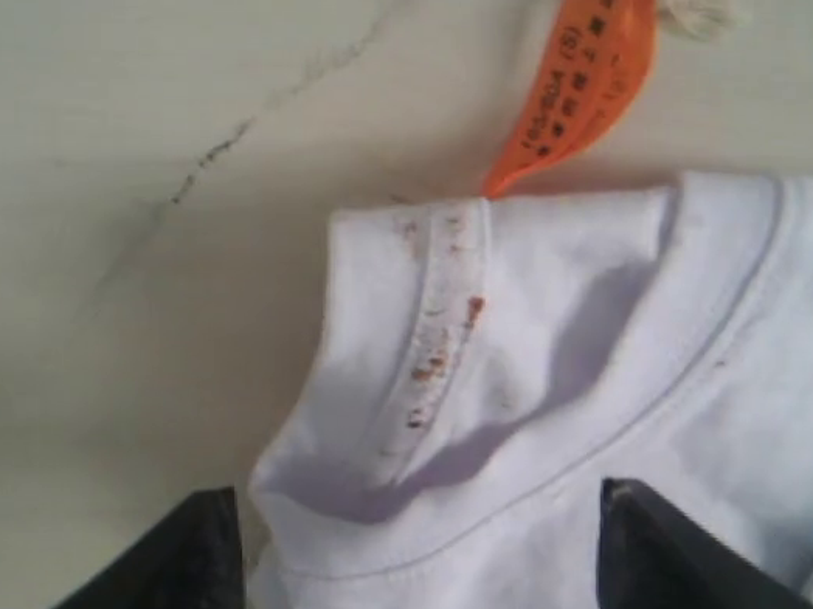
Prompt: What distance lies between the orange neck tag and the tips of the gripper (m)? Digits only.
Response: 0.089

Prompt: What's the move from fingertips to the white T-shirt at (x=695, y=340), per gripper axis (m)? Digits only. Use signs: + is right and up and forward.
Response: 0.060, 0.014, 0.053

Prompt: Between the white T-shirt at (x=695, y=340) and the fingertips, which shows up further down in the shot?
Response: the fingertips

